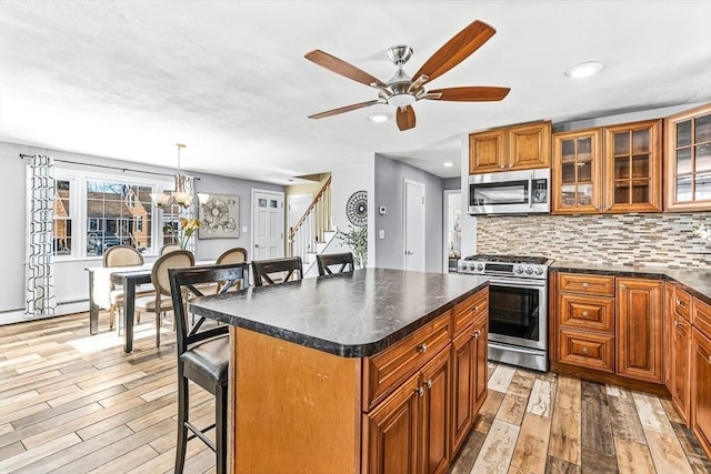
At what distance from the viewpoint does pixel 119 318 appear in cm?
407

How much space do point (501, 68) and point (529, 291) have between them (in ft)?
6.01

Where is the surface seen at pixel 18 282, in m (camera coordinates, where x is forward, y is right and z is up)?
(4.52, -4.40, -0.59)

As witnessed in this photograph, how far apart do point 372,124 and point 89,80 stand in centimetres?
238

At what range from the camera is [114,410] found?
236 centimetres

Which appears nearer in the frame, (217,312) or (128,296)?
(217,312)

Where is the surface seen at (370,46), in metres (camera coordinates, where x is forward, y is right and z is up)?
(2.03, 0.09, 1.12)

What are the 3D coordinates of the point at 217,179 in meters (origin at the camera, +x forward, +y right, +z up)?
(6.89, -2.75, 1.15)

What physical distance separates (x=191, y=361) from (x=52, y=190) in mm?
4716

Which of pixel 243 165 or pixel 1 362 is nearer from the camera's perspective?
pixel 1 362

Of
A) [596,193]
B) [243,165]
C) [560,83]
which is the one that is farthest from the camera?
[243,165]

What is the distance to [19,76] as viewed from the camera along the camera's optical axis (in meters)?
2.47

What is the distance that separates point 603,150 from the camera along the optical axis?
305 cm

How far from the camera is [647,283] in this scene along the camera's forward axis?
2.62 m

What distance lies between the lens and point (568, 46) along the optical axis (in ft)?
6.63

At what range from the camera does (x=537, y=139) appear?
3.31m

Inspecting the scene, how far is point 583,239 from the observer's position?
3420 millimetres

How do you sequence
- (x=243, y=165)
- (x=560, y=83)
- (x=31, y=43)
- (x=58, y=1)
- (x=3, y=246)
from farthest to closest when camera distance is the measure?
(x=243, y=165)
(x=3, y=246)
(x=560, y=83)
(x=31, y=43)
(x=58, y=1)

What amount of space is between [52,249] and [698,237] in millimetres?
7304

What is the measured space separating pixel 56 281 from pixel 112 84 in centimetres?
372

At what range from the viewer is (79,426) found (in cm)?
217

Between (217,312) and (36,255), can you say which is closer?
(217,312)

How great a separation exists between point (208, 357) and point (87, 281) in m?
4.95
